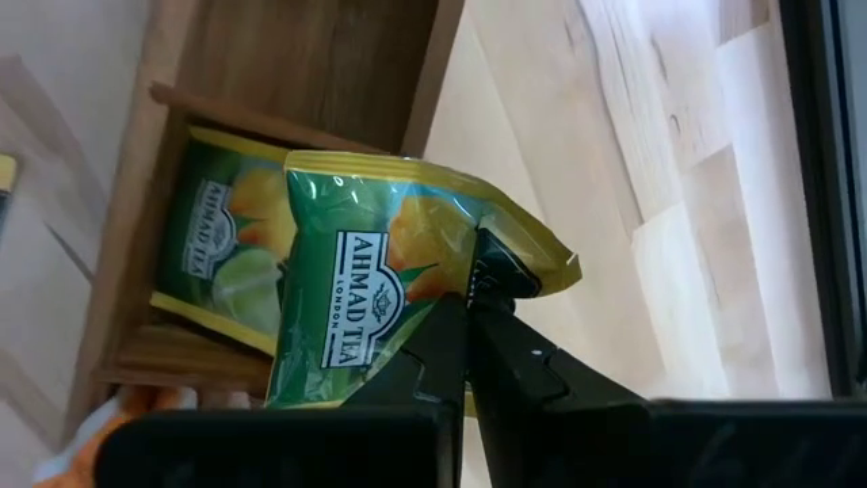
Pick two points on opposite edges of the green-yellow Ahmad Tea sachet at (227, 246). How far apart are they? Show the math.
Physical size ≈ 6.3 cm
Endpoints: (211, 329), (249, 141)
Apparent size = √((249 − 211)² + (329 − 141)²) = 192 px
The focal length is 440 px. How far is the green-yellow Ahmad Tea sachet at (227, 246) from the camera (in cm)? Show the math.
Distance = focal length × physical size ÷ apparent size = 440 × 6.3 ÷ 192 = 14.4 cm
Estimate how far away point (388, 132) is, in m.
0.171
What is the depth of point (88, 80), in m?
0.144
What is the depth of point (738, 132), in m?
0.253
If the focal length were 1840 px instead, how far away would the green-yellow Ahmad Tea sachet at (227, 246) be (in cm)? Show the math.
Distance = focal length × physical size ÷ apparent size = 1840 × 6.3 ÷ 192 = 60.4 cm
